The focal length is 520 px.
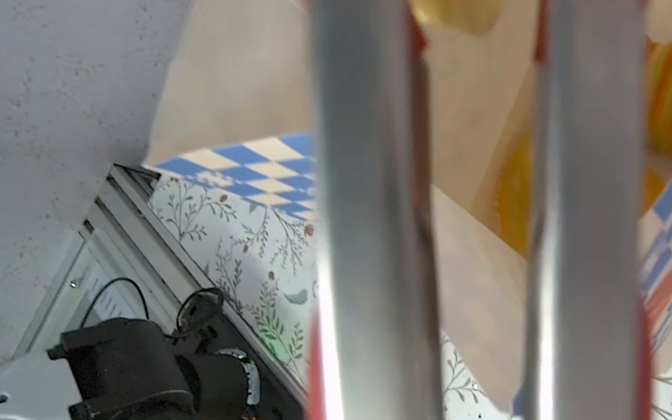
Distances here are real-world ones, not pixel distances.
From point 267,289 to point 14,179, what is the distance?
0.30 meters

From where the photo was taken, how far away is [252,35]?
0.19m

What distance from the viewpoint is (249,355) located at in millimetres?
511

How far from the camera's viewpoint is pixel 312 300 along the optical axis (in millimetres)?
490

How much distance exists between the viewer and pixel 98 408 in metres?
0.37

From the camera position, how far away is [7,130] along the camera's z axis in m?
0.63

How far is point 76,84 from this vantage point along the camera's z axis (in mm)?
646

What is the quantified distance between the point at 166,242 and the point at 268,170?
481 millimetres

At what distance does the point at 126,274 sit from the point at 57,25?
0.23 m

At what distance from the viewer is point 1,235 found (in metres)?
0.68

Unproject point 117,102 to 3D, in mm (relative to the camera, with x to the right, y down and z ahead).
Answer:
(-224, -103, 676)

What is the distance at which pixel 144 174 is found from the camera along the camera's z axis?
2.340ft

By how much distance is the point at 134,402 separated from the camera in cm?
38.6

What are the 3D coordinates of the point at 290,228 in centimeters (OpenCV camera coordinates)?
(-3.7, 1.9, 52.5)

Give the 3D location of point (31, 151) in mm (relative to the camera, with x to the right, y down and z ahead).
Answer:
(-297, -49, 656)
